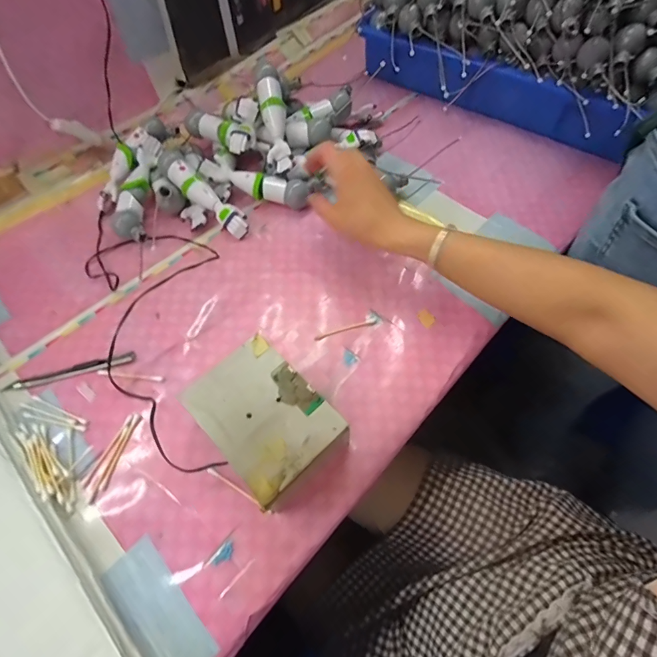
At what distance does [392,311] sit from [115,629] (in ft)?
1.214

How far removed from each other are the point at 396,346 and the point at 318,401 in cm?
12.5

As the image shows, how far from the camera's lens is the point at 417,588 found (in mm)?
448

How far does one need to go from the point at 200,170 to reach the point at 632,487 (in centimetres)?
102.0

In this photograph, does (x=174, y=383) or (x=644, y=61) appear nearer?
(x=174, y=383)

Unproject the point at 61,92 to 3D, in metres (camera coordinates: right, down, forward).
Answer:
(-0.351, -0.310, 0.506)

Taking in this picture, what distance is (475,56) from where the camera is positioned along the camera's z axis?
1.814 ft

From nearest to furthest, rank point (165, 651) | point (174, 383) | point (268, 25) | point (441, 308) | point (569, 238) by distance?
1. point (165, 651)
2. point (174, 383)
3. point (441, 308)
4. point (569, 238)
5. point (268, 25)

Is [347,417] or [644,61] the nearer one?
[347,417]

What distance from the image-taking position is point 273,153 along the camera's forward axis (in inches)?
19.81

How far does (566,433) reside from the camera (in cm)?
88.7

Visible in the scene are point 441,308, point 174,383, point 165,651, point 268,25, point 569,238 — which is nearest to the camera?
point 165,651

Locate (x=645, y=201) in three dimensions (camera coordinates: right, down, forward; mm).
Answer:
(290, -116, 352)

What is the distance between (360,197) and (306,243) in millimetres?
118

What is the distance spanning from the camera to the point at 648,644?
0.205 m

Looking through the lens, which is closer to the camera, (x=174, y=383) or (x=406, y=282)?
(x=174, y=383)

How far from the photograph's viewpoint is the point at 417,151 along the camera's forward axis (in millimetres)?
573

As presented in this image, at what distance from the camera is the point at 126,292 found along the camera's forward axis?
1.503ft

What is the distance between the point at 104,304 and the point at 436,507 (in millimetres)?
452

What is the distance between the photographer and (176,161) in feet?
1.605

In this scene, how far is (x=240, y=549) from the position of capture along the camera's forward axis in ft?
1.064

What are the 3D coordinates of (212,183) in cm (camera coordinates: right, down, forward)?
(-15.8, -19.7, 52.4)

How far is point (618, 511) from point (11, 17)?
131.3cm
